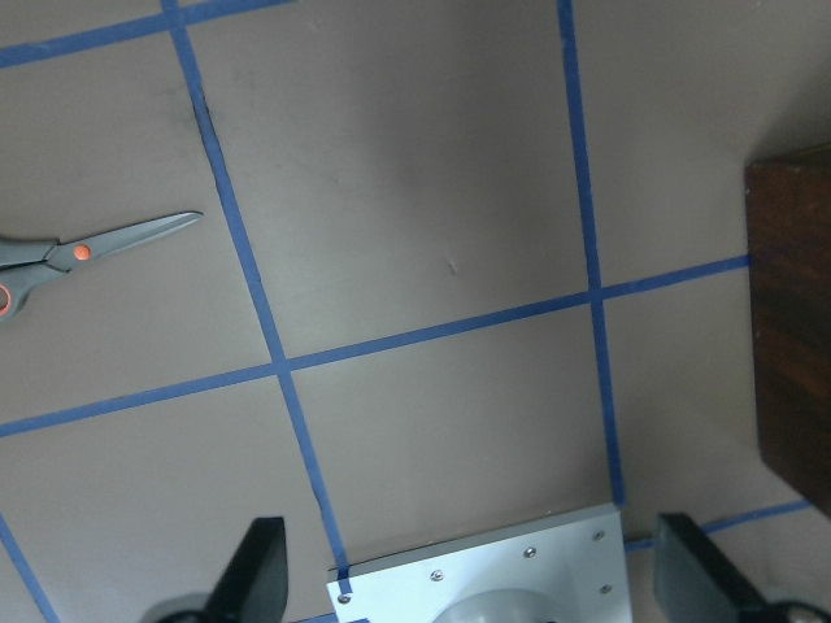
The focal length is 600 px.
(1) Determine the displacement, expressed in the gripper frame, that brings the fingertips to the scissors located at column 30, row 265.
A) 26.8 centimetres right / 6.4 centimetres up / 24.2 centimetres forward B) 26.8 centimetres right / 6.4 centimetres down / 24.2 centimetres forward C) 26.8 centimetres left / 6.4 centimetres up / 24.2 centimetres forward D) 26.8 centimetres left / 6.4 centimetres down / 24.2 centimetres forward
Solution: C) 26.8 centimetres left / 6.4 centimetres up / 24.2 centimetres forward
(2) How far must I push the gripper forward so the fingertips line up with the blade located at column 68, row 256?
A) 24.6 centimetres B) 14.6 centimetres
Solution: A) 24.6 centimetres
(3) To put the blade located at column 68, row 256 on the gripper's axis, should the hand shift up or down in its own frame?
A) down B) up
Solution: B) up
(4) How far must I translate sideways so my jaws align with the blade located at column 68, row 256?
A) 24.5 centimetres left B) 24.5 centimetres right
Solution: A) 24.5 centimetres left
